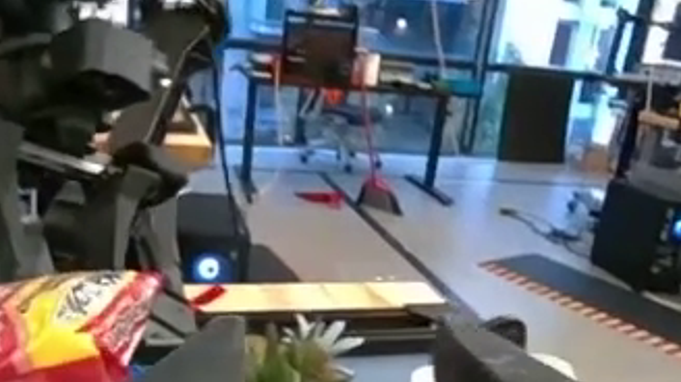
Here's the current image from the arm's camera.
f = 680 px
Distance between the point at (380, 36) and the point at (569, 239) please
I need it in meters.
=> The distance of the point at (380, 36) from the point at (569, 239) is about 1.86 meters.
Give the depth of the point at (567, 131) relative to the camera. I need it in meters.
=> The picture puts the point at (567, 131) at a depth of 5.21 meters.
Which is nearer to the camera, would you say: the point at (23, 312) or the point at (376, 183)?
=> For the point at (23, 312) versus the point at (376, 183), closer to the camera is the point at (23, 312).
